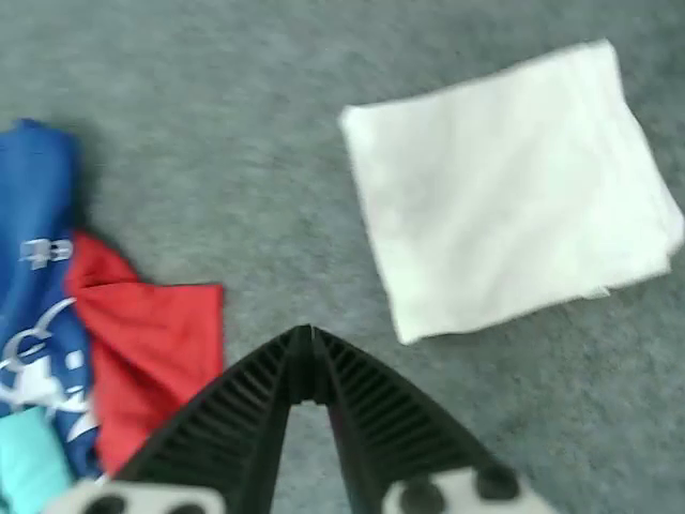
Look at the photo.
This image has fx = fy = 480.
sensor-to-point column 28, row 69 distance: 37 cm.
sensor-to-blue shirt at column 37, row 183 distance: 31 cm.
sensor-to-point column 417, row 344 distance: 30 cm.
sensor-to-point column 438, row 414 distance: 10 cm.
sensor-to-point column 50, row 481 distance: 27 cm.
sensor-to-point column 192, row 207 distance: 34 cm.
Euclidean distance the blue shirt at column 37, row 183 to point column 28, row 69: 12 cm.
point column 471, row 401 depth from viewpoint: 29 cm.
